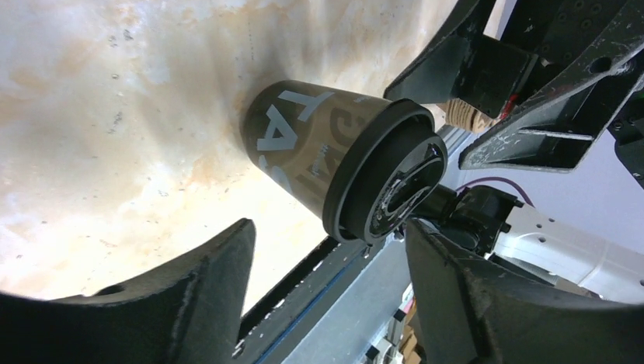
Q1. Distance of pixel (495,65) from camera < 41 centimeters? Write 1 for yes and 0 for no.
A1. 1

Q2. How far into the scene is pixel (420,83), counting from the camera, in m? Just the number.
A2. 0.237

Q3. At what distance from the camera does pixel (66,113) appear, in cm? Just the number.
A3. 14.6

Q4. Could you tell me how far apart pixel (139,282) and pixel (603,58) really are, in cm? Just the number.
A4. 21.8

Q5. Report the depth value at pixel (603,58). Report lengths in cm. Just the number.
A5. 16.2

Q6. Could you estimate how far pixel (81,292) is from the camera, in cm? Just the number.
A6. 18.7

